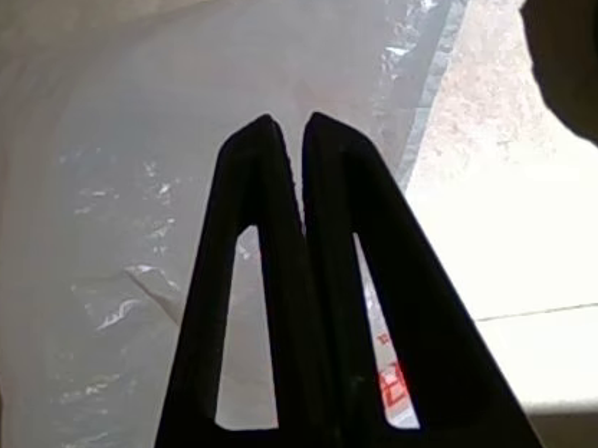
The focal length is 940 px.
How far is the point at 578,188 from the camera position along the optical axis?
780 mm

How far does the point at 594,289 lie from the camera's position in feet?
2.479

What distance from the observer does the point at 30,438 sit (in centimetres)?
49.5

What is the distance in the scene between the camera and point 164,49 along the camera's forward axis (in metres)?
0.539

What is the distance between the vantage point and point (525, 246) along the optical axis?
762 mm

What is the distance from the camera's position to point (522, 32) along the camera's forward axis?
83.4 cm

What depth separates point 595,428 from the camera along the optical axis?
72.5 centimetres

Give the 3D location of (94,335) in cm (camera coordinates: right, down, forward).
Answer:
(-10.7, 5.7, 47.5)

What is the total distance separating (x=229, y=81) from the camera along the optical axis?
52.5cm

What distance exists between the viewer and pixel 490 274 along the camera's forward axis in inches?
29.61
